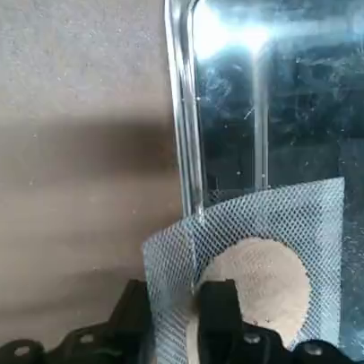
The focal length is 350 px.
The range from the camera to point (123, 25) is 0.155m.
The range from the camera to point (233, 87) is 0.165m.
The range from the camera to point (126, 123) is 0.165m.
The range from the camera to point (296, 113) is 0.171m.
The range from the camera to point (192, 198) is 0.175m.
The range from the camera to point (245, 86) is 0.165m.
